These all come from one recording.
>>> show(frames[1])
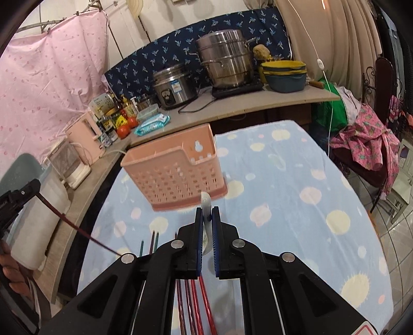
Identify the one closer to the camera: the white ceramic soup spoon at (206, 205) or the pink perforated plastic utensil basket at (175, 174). white ceramic soup spoon
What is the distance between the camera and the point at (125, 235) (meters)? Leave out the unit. 0.328
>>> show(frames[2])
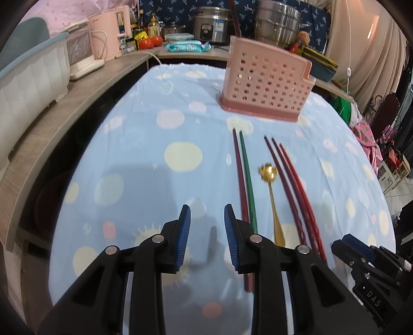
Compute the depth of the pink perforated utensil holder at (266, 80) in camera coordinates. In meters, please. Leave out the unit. 0.239
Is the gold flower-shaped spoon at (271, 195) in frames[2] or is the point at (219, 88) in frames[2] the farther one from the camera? point at (219, 88) in frames[2]
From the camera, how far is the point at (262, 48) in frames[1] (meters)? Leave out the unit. 0.691
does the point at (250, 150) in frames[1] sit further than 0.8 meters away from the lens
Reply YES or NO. NO
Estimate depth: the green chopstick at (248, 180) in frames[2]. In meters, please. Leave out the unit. 0.202
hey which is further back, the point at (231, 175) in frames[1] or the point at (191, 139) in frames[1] point at (231, 175) in frames[1]
